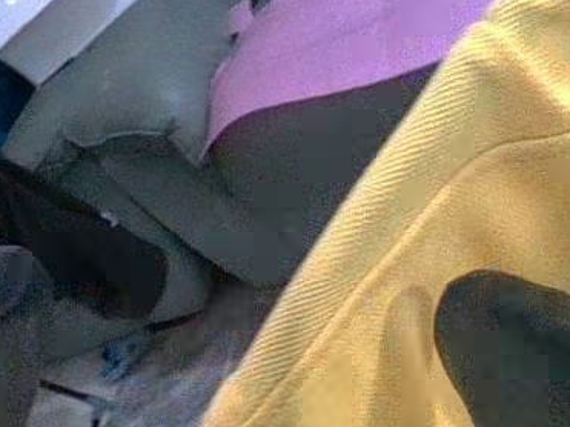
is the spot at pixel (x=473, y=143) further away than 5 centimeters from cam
Yes
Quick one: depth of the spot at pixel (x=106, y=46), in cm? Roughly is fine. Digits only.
105
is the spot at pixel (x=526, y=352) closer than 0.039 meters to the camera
No
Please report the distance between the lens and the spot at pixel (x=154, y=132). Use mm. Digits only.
921
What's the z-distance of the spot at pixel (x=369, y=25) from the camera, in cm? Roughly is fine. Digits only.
92
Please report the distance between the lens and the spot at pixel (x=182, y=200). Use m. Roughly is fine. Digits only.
1.03
